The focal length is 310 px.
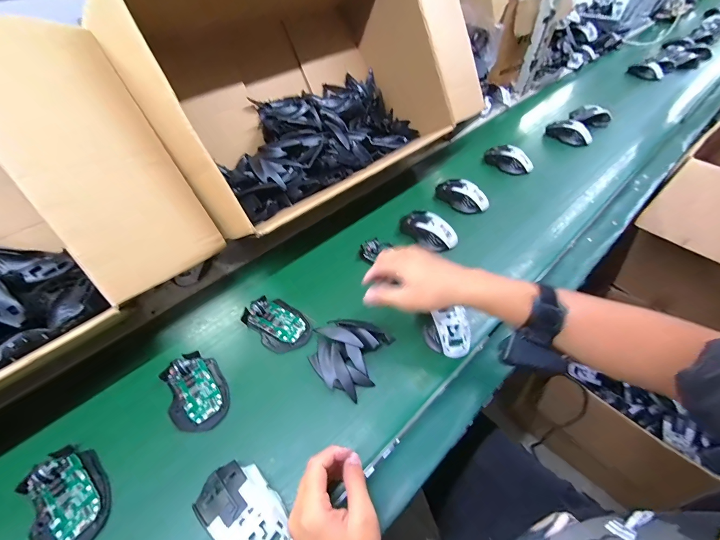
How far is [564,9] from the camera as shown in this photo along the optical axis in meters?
0.939

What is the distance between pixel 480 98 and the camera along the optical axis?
2.503 feet

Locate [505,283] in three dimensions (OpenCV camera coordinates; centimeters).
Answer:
(17.7, 1.7, 38.4)

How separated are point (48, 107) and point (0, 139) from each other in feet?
0.215

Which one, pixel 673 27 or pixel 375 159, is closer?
pixel 375 159

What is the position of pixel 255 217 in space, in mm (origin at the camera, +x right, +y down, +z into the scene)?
(-192, -96, 574)

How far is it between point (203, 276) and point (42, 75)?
331 millimetres

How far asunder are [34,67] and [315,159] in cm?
41.3

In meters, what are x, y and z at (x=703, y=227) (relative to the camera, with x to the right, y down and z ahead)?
(0.713, -0.088, 0.654)

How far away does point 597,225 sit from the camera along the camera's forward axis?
0.643 m

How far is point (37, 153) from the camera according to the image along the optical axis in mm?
356

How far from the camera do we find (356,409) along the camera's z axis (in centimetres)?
42.2

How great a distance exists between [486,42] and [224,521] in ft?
4.115

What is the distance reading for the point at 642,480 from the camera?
74.4cm

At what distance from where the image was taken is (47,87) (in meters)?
0.371

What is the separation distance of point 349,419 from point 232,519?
0.161m

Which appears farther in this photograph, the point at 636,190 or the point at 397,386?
the point at 636,190

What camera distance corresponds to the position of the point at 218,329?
19.78 inches

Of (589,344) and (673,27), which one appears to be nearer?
(589,344)

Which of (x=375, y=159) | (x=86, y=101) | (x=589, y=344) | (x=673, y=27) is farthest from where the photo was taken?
(x=673, y=27)

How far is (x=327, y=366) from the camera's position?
0.433m

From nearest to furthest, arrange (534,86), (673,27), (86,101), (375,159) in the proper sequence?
(86,101)
(375,159)
(534,86)
(673,27)

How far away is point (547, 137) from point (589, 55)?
746 mm
